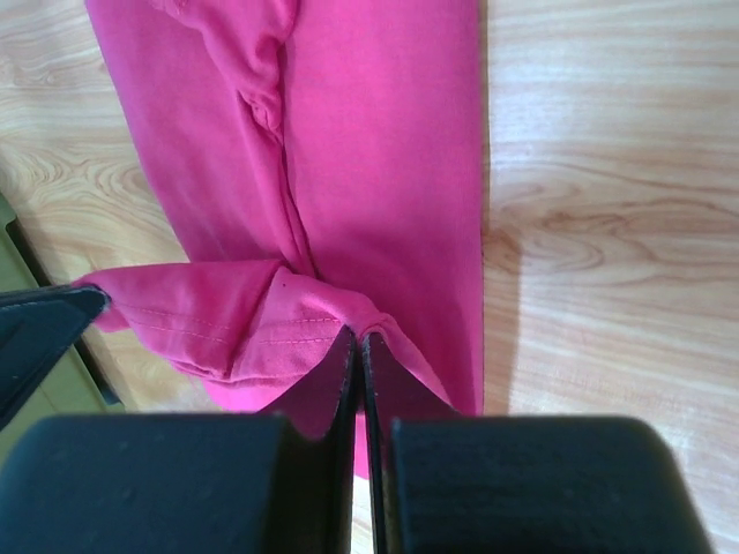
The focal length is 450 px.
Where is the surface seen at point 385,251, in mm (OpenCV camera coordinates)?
(8, -10, 184)

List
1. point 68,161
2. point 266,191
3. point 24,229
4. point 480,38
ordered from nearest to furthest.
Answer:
1. point 480,38
2. point 266,191
3. point 68,161
4. point 24,229

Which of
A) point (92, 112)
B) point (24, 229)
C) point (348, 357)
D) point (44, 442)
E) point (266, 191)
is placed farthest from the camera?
point (24, 229)

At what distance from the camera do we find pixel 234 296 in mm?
194

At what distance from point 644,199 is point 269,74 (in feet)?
0.442

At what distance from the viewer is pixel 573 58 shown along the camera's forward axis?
0.398 feet

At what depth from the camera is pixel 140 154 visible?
0.724 feet

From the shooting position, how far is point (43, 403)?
1.532 feet

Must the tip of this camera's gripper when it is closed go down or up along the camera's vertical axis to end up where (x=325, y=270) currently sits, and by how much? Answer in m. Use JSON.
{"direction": "up", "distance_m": 0.022}

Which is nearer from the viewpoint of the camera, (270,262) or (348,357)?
(348,357)

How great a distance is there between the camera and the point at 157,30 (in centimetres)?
18.1

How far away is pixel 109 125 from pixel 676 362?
1.035 feet

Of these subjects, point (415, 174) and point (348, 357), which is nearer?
point (348, 357)

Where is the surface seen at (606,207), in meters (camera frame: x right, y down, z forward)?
(0.073, -0.020, 0.134)

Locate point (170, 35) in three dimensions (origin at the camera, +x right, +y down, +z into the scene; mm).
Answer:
(-79, -97, 179)

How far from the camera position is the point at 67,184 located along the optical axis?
35.0cm

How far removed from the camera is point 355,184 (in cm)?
17.8

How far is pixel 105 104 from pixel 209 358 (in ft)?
0.598

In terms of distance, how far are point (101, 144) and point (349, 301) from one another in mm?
235

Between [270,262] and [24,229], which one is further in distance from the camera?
[24,229]

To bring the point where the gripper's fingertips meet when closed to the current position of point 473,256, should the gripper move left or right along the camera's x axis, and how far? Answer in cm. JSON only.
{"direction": "right", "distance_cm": 4.1}

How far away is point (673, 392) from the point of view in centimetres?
14.7

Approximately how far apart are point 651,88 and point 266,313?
0.148 meters

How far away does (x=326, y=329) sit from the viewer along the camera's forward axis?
16.0 cm

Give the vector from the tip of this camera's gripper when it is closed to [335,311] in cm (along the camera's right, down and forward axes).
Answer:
(-0.9, -0.8, 0.5)

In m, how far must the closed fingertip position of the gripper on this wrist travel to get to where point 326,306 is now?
0.018

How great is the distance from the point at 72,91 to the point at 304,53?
205mm
